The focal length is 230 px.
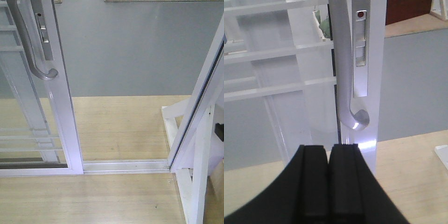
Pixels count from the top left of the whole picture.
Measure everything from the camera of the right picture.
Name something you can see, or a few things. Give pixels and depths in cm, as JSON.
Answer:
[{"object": "handle", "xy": [345, 75], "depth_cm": 34.4}]

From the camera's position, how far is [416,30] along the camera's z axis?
2631mm

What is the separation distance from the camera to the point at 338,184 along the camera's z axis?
0.279 feet

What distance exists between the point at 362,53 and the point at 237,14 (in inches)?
7.58

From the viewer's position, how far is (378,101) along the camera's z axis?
429 millimetres

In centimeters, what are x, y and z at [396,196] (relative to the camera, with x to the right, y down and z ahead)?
(28.1, 39.3, 111.0)

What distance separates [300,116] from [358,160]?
36.0 cm

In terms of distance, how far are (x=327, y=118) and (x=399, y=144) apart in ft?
3.29

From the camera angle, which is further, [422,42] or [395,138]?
[422,42]

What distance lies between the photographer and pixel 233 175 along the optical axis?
3.832 feet

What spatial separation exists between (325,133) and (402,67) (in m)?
1.75

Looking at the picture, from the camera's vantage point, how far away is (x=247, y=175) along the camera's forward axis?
4.022 ft

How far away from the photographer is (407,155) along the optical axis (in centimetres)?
130.0

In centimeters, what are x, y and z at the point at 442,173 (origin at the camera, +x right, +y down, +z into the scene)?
(53.2, 30.7, 119.9)

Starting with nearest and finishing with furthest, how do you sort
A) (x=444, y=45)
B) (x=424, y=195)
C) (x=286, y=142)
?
(x=286, y=142) → (x=424, y=195) → (x=444, y=45)

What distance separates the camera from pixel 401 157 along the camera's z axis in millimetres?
1289

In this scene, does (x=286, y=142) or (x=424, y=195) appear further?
(x=424, y=195)

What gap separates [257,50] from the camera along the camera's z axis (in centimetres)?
34.9
